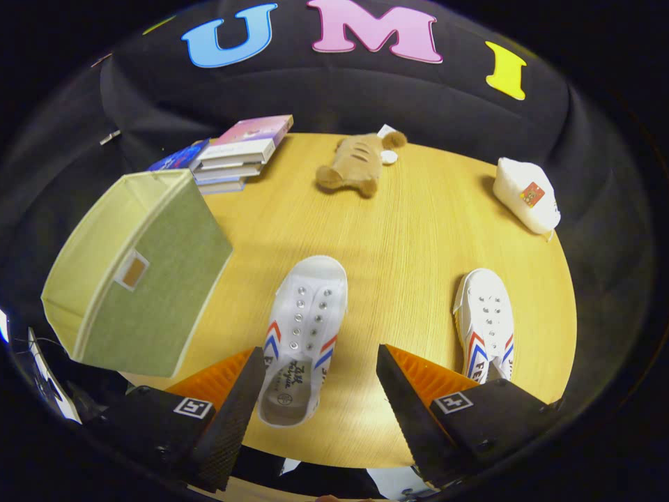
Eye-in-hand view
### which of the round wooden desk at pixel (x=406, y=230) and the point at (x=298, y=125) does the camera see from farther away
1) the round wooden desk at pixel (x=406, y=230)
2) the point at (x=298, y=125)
2)

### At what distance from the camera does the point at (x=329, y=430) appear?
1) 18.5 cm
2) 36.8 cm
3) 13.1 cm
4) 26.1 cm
1)

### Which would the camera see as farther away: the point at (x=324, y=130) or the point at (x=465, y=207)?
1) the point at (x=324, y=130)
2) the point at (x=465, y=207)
1)

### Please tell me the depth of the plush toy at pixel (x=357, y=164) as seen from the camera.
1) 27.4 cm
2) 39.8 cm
2)

